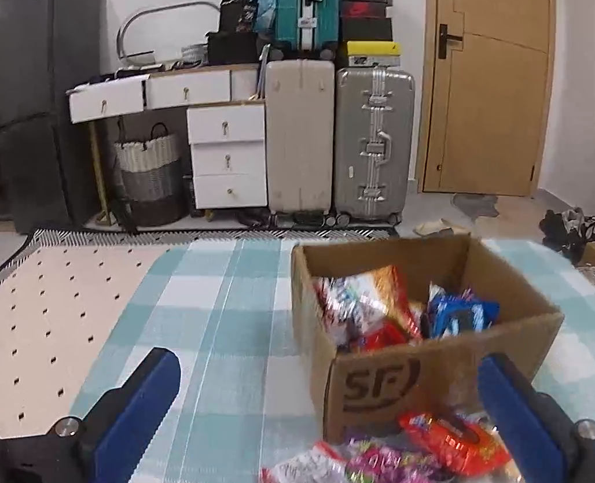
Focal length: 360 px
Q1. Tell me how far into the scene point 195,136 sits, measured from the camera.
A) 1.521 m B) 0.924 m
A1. A)

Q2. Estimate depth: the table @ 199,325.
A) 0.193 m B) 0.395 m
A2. B)

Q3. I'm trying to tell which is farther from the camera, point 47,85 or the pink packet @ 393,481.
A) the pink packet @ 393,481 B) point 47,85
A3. B)

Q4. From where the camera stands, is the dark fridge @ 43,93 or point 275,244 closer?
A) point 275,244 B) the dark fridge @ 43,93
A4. A)

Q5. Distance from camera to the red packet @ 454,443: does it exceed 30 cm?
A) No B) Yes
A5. A)

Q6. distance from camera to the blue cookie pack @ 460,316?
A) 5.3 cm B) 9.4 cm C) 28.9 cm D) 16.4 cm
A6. C)

